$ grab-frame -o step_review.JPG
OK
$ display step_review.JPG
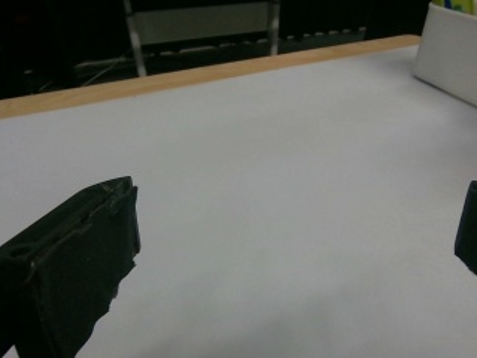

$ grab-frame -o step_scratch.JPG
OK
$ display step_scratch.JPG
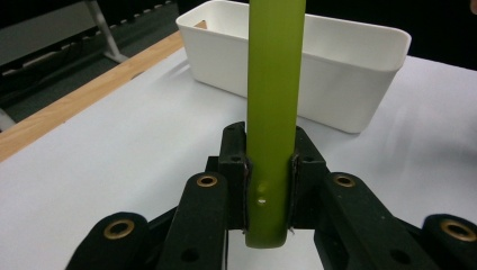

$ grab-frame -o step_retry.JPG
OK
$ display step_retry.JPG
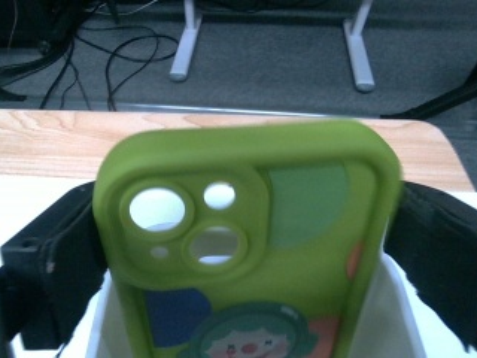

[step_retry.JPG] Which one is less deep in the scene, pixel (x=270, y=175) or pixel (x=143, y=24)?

Depth-wise, of pixel (x=270, y=175) and pixel (x=143, y=24), the nearer is pixel (x=270, y=175).

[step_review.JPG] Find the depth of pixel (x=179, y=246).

From where the picture was taken, pixel (x=179, y=246) is about 23.0 cm away.

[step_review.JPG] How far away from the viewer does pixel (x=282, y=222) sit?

The distance from the camera to pixel (x=282, y=222) comes out to 24.4 cm.

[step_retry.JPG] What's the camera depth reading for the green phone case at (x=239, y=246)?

The green phone case at (x=239, y=246) appears at a camera distance of 7.9 cm.

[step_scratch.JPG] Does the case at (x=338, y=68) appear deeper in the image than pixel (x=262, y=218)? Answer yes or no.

yes

